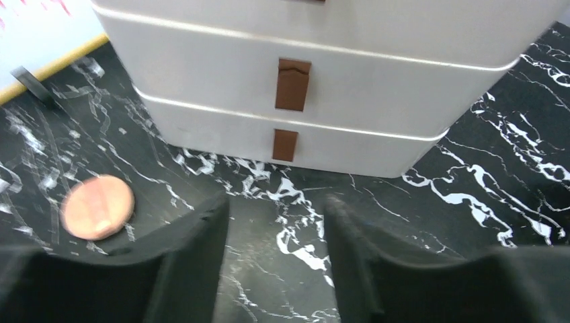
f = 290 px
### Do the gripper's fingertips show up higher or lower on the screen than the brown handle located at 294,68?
The gripper's fingertips are lower in the photo.

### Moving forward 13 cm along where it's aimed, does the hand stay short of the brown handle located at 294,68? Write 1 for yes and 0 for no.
0

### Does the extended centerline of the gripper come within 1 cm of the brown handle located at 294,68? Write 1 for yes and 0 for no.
0

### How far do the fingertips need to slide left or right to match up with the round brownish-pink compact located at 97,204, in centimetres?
For the round brownish-pink compact located at 97,204: 16.1 cm left.

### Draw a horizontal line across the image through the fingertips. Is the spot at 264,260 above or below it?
In the image, the spot at 264,260 is below the fingertips.

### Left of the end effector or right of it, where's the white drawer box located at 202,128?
Left, I think.

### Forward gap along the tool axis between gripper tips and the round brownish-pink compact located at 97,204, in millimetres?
About 55 mm, forward only.

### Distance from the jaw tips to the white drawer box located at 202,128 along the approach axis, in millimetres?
That'd be 109 mm.

